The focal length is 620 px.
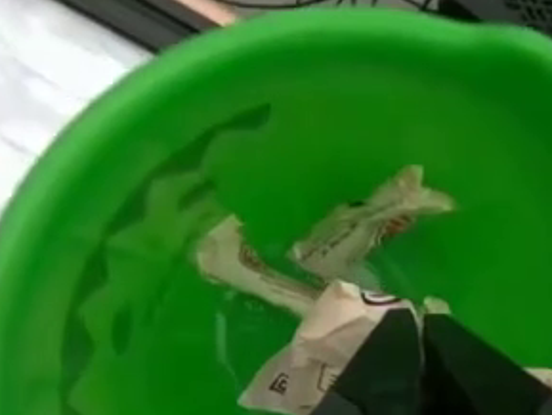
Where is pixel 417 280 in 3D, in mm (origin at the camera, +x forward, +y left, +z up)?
(247, -58, -30)

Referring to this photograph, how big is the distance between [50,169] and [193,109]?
3.4 centimetres

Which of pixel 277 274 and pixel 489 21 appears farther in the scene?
pixel 489 21

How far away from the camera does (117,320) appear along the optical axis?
0.187 metres

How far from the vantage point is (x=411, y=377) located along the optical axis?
0.253 ft

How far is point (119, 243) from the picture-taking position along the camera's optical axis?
17.1 centimetres

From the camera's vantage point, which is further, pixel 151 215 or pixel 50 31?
pixel 50 31

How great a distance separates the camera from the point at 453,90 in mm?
153

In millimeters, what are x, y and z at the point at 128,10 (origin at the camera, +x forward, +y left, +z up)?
(271, 60, 81)

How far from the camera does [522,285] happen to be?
0.200 meters

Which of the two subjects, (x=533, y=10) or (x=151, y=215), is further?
(x=533, y=10)

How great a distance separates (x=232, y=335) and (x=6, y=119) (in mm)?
127

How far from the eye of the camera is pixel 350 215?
229 millimetres

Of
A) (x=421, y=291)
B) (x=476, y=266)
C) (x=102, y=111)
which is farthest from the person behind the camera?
(x=421, y=291)

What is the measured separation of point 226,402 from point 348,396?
180 mm

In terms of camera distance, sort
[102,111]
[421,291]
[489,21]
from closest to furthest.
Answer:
[102,111], [421,291], [489,21]

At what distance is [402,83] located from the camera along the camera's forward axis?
156 mm

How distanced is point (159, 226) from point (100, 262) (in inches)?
1.10

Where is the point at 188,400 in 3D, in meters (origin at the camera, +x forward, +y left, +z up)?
(0.230, 0.031, -0.071)

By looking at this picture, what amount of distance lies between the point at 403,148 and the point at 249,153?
0.047 meters

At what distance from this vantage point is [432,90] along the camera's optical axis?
0.514ft

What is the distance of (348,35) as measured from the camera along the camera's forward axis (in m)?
0.140

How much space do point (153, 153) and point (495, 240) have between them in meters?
0.117
